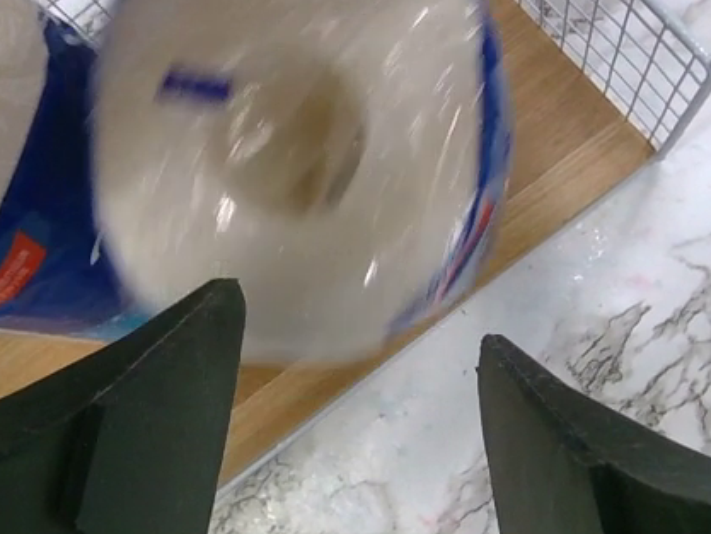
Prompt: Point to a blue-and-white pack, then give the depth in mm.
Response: [290, 123], 160 mm

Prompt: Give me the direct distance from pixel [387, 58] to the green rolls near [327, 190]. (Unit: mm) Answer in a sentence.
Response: I can't tell, because I don't see any green rolls.

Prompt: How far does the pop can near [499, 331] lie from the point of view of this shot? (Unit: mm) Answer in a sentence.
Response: This photo doesn't show any pop can.

